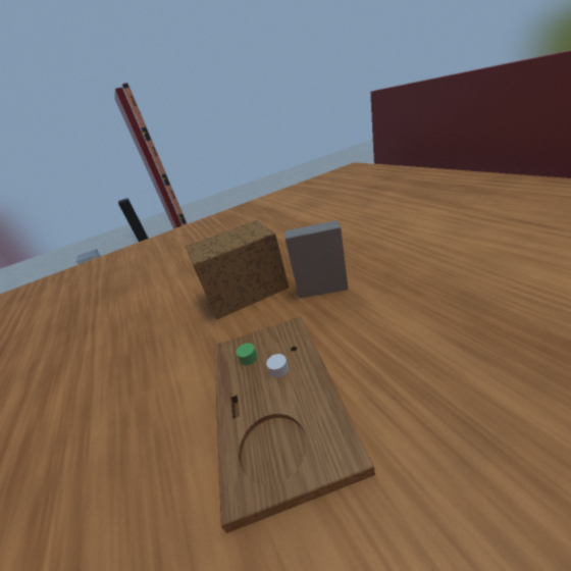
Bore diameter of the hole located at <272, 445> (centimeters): 3.6
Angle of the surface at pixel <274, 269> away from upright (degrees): 0
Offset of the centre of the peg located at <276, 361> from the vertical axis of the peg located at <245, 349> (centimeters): 2.7
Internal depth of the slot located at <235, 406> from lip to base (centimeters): 0.7
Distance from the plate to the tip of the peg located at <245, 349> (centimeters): 0.9
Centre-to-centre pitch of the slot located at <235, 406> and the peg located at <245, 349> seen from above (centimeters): 3.8
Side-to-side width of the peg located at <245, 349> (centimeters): 1.3
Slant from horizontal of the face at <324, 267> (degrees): 90
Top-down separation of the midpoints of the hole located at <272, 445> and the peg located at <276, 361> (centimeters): 5.0
